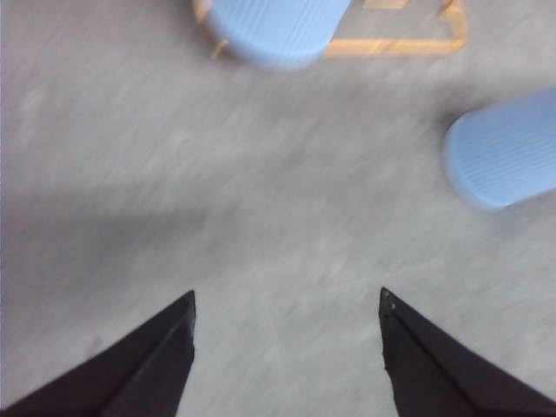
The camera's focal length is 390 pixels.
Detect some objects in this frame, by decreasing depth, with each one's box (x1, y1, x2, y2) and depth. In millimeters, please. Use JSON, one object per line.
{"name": "blue cup", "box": [444, 87, 556, 210], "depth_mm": 287}
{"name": "blue cup", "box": [206, 0, 350, 70], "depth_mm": 214}

